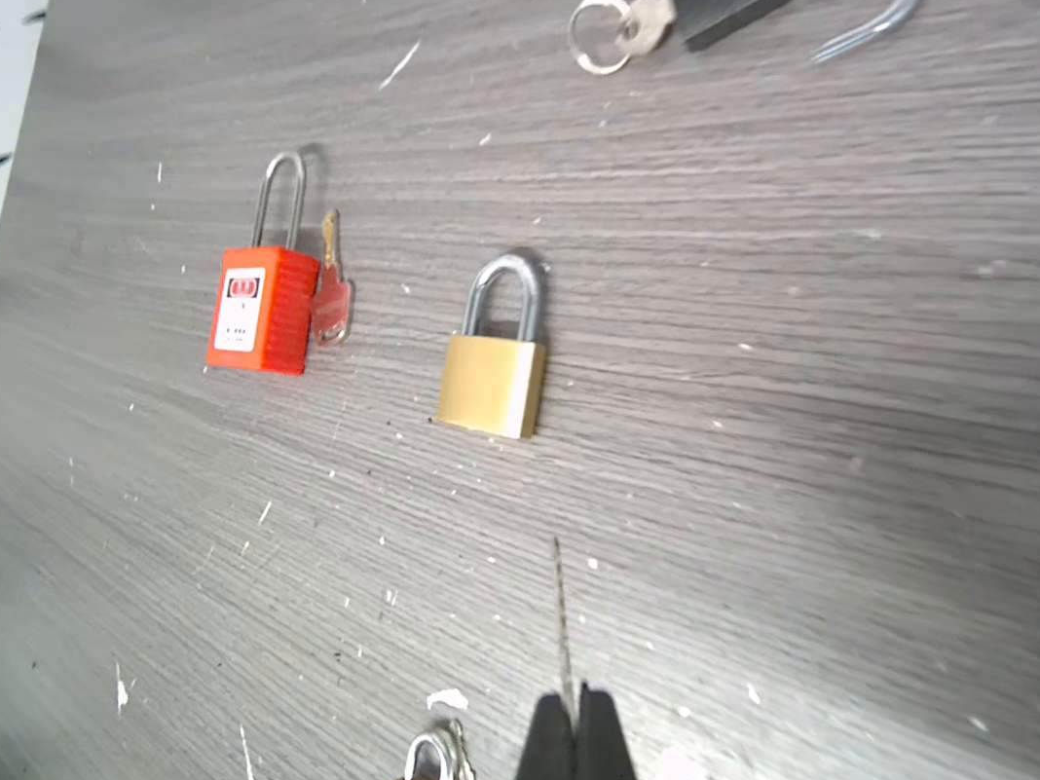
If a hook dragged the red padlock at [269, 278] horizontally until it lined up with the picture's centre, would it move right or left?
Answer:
right
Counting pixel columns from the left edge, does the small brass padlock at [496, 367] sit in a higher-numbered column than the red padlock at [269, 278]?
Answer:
yes
